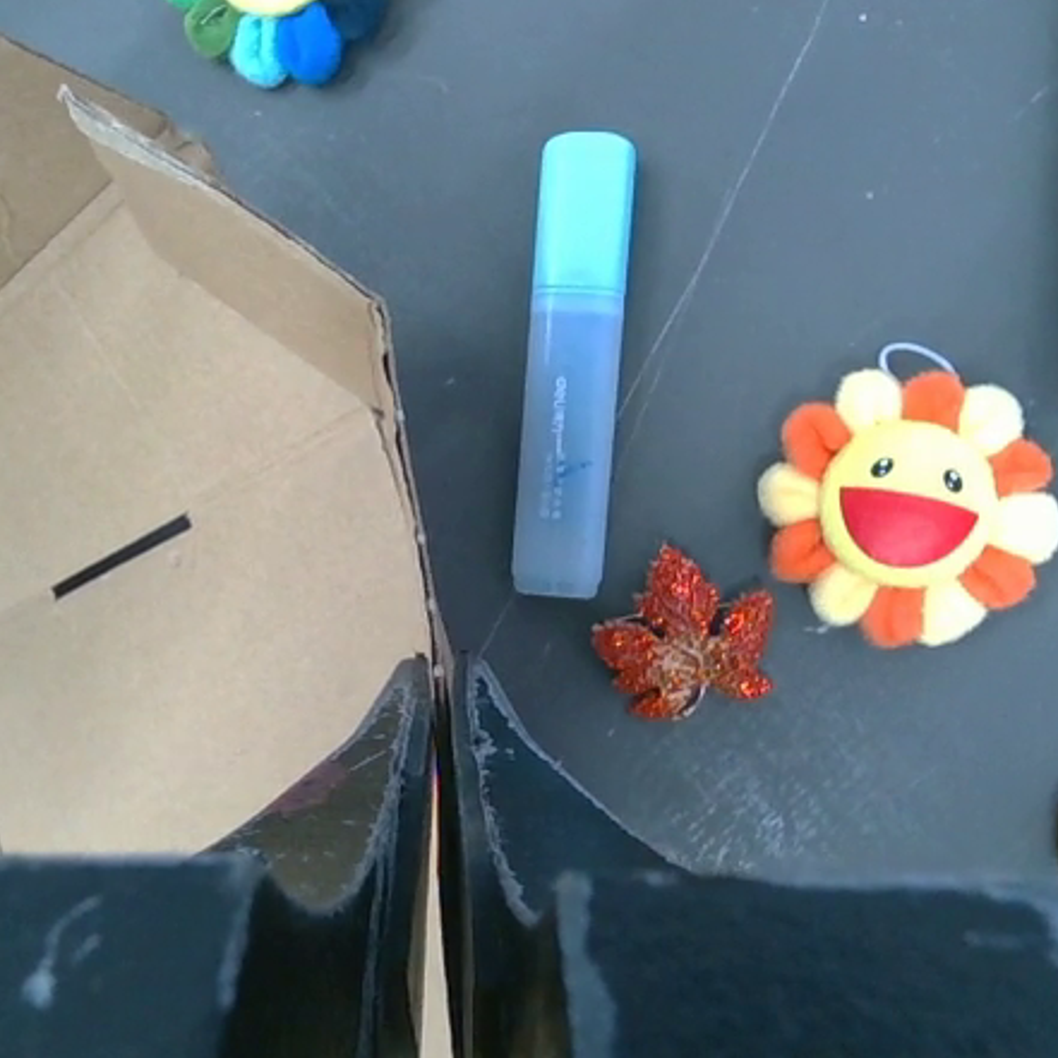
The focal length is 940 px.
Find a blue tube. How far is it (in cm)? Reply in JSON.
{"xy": [584, 166], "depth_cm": 23.5}
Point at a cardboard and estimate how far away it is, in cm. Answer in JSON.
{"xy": [99, 401], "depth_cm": 21.5}
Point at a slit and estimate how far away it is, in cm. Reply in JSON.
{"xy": [178, 526], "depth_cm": 21.6}
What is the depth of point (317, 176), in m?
0.26
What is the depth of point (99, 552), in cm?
23.1
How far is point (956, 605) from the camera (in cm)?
22.5
